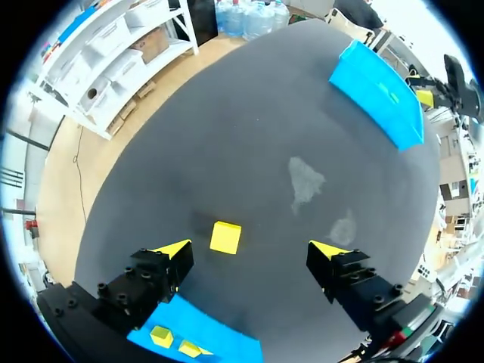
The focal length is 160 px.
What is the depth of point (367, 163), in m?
0.22
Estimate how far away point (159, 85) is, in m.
1.00
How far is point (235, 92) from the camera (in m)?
0.22
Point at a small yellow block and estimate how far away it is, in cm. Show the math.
Position in the image: (225, 234)
Edges: (212, 234), (238, 240)
Span in the image = √((238 - 212)² + (240 - 234)²) = 27 px
True span ≈ 2.9 cm
Depth = focal length · true span / span in the image = 160 · 2.9 / 27 = 17.2 cm
